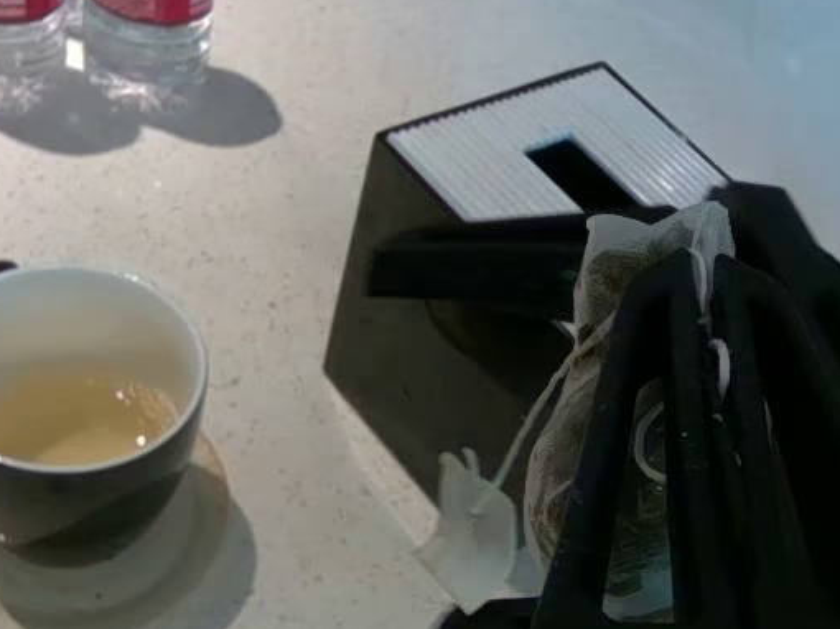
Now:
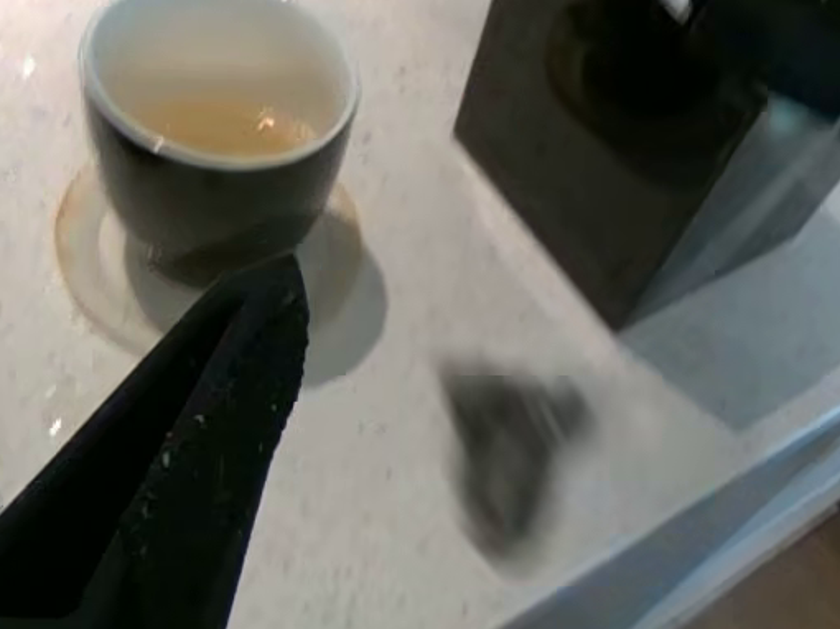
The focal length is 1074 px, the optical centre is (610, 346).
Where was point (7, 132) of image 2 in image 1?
out of view
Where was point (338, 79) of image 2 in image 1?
[191, 354]
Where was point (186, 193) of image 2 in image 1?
[32, 494]
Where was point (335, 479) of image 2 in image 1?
out of view
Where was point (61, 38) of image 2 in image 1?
out of view
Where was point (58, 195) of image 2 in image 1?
out of view
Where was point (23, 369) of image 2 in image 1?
out of view
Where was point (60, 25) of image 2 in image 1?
out of view
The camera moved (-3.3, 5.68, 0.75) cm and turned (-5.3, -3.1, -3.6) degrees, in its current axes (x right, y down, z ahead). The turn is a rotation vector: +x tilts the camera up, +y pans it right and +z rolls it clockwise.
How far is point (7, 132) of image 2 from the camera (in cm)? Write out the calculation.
Same point in image 1: out of view, so can't triangulate
Estimated depth ~ 44.1 cm
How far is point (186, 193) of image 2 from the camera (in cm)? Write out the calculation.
Same point in image 1: (32, 494)
Lens distortion: small
With the camera's turn undone = (32, 494) rotated by (5.3, 3.1, 3.6) degrees = (104, 358)
Disparity in y = 358 - 193 = 165 px
Pixels from centre = 358 - 346 = 12 px
Depth = (focal length * move down - pixels from centre * move ahead) / disparity = (1074 * 5.68 - 12 * 0.75) / 165 = (6100.32 - 9) / 165 = 6091.32 / 165 = 36.9 cm
